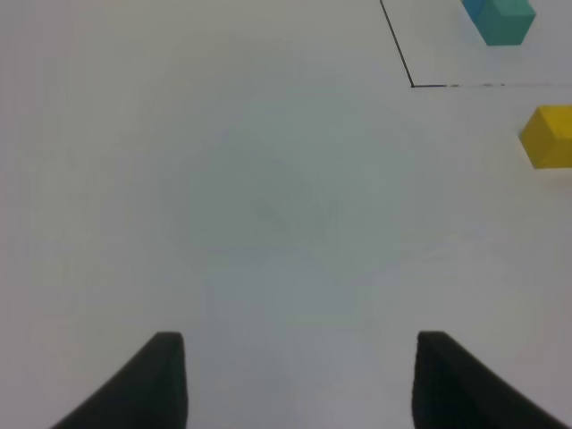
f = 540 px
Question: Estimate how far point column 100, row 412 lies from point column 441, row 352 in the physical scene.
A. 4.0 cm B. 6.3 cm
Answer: B

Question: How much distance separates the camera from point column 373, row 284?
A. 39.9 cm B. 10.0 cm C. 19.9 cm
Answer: A

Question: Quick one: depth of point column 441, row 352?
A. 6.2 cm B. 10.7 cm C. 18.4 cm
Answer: B

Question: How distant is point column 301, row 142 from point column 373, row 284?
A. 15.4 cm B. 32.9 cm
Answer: A

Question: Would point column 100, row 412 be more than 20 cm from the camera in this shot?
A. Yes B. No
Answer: B

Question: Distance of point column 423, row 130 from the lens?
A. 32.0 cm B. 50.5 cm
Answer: B

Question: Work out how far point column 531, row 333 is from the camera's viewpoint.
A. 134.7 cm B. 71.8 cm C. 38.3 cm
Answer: C

